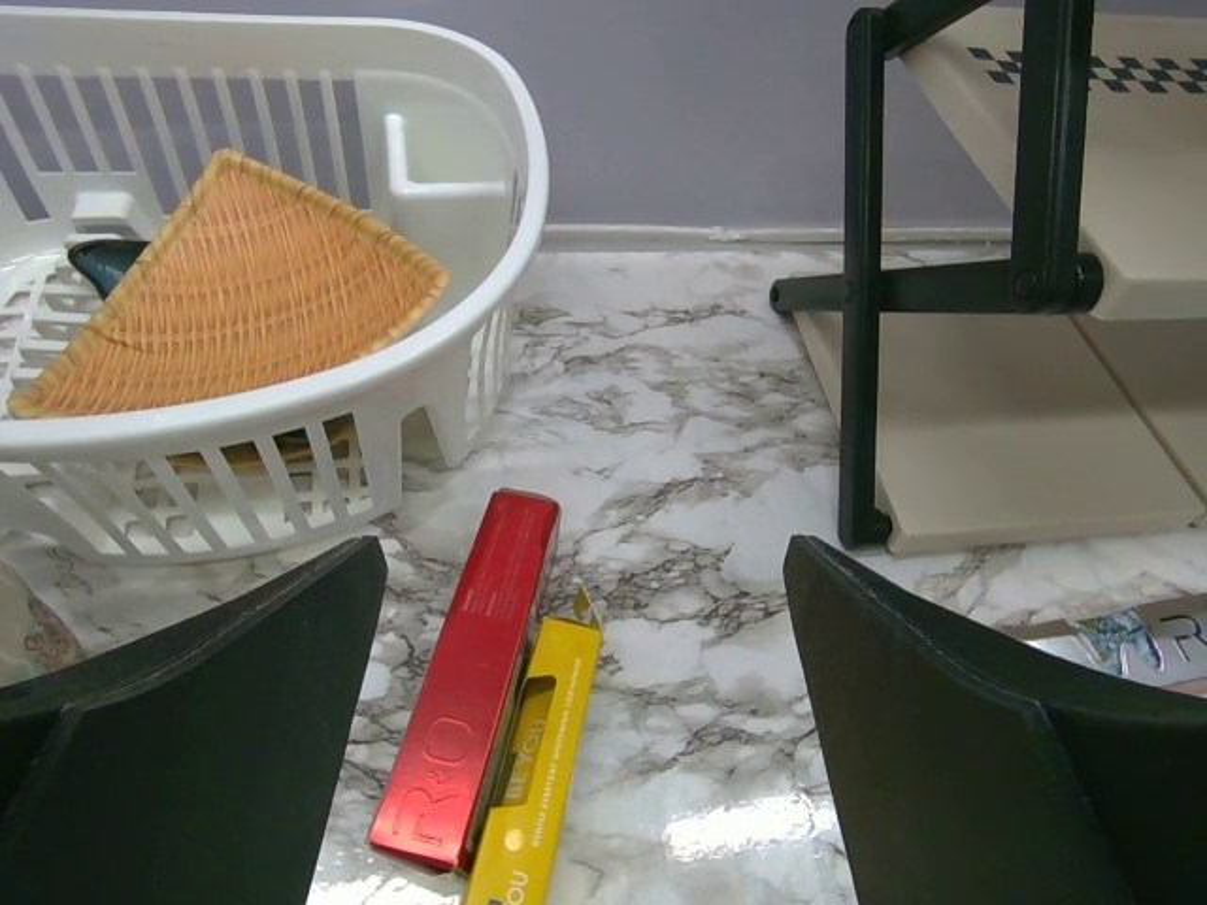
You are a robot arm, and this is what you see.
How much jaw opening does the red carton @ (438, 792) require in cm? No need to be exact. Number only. 4
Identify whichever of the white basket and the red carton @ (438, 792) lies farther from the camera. white basket
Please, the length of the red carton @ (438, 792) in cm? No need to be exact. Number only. 19
